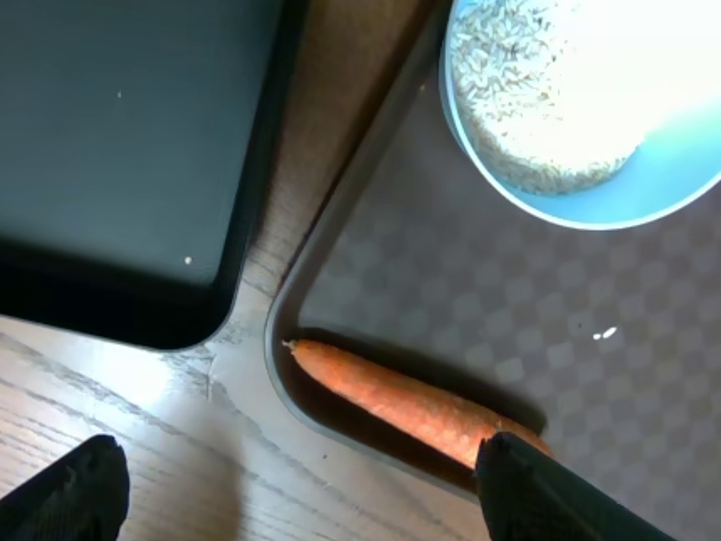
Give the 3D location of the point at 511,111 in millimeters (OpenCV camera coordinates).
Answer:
(58, -62, 219)

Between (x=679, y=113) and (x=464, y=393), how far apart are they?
5.78 inches

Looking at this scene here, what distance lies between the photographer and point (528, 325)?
0.261 meters

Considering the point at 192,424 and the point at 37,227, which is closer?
the point at 37,227

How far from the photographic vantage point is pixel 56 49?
201mm

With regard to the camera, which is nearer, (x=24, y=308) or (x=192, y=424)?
(x=24, y=308)

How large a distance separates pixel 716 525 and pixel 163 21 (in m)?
0.362

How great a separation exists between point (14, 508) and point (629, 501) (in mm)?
305

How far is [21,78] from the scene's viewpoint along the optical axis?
0.201 m

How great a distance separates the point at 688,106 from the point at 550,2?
0.221 feet

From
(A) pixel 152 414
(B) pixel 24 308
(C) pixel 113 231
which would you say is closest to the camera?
(B) pixel 24 308

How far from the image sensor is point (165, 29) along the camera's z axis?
206 millimetres

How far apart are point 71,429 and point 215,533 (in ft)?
0.287

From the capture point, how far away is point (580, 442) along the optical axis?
0.280 metres

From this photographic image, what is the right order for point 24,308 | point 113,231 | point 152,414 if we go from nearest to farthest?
point 24,308 < point 113,231 < point 152,414

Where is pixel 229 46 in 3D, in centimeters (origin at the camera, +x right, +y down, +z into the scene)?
(-5.2, -8.9, 21.2)

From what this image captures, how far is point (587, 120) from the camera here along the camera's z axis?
0.228 m

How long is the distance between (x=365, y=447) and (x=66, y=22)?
0.712ft

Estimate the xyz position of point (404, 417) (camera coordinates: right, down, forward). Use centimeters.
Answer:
(1.8, 6.3, 23.9)

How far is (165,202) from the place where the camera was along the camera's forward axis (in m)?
0.221

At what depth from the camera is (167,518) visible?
0.843 feet

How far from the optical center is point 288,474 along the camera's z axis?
262 millimetres

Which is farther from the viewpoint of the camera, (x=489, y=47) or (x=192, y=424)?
(x=192, y=424)
